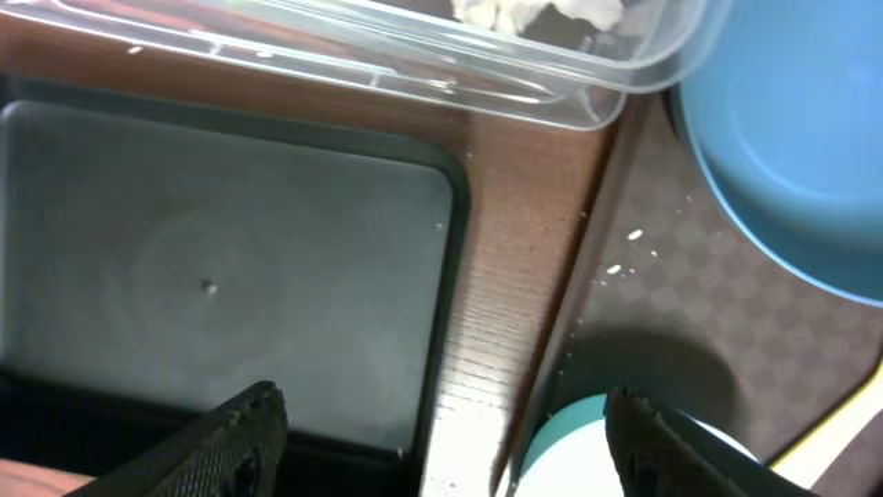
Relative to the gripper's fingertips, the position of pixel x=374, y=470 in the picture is lower.
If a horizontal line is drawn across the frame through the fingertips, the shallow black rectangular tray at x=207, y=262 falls above it.
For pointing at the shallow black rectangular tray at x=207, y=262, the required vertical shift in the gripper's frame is down.
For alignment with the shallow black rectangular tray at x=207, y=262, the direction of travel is left.
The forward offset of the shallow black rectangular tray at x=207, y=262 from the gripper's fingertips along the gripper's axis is 14.5 centimetres.
